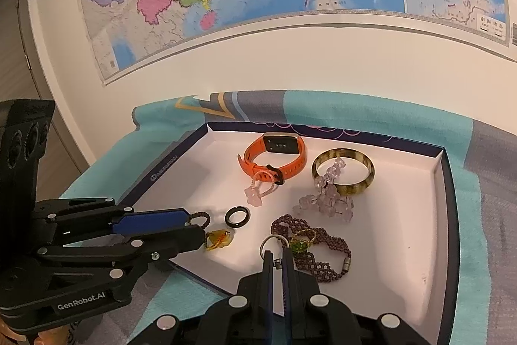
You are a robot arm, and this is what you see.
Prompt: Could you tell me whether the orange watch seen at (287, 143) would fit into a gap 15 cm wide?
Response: yes

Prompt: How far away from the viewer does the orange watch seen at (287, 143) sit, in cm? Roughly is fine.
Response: 25 cm

